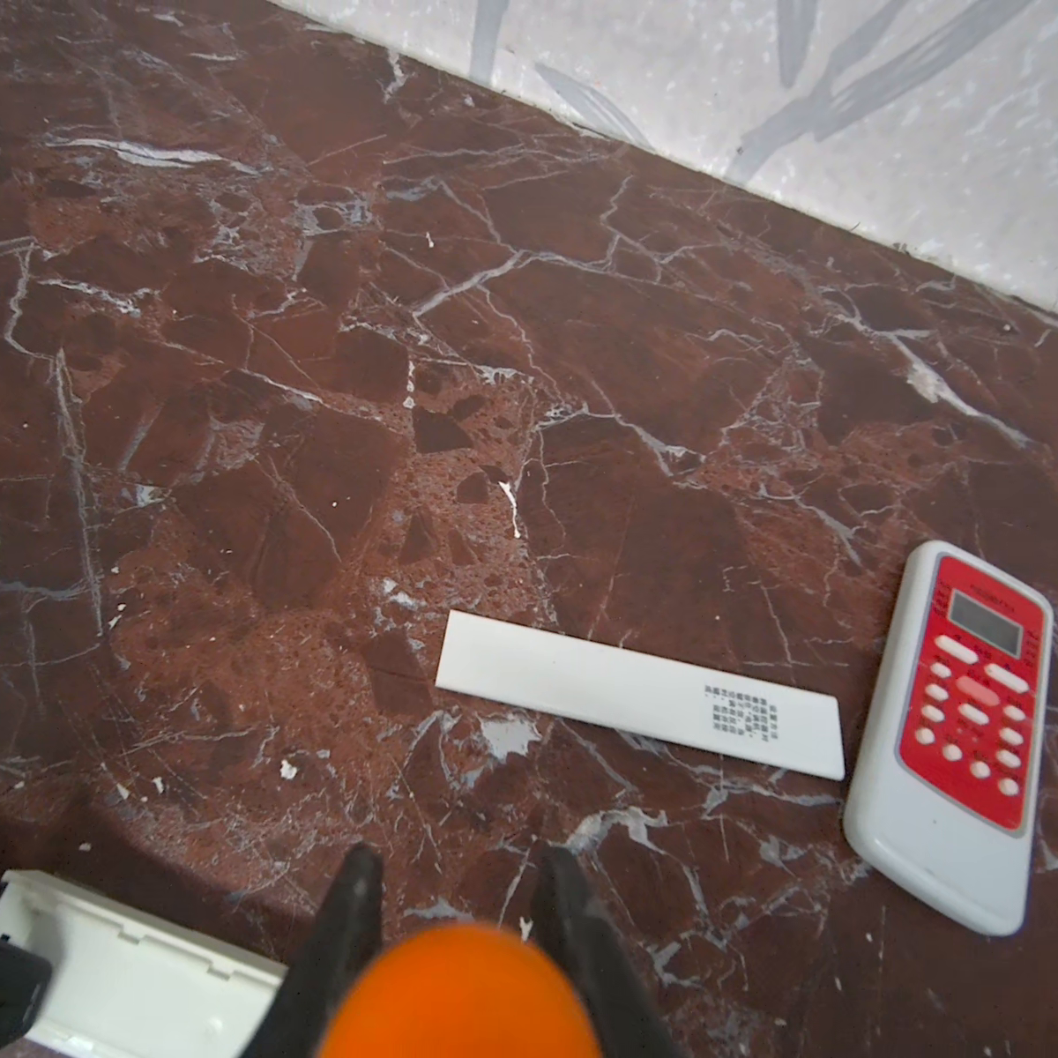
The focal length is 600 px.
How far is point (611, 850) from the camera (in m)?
0.202
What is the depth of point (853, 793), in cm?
20.9
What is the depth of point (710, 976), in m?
0.188
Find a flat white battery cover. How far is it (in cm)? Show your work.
Position in the image: (636, 697)
Edges: (443, 647), (842, 740)
Size in pixels = √((842 − 443)² + (740 − 647)²) = 410 px
Physical size ≈ 15.2 cm
Depth = focal length × physical size ÷ size in pixels = 600 × 15.2 ÷ 410 = 22.2 cm
